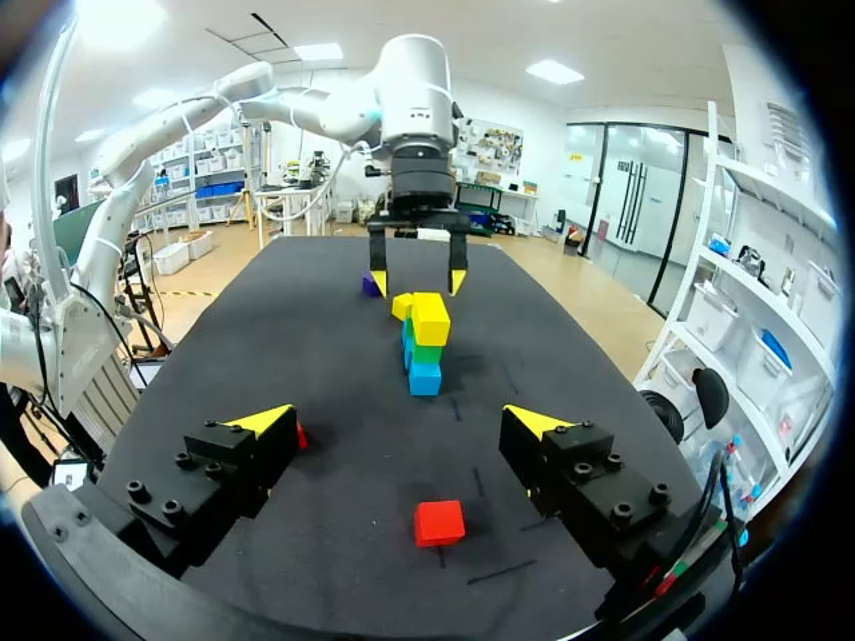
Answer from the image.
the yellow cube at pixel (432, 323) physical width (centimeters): 4
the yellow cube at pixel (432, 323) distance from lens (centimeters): 27
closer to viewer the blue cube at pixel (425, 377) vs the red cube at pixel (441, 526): red cube
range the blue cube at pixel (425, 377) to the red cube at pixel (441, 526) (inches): 6
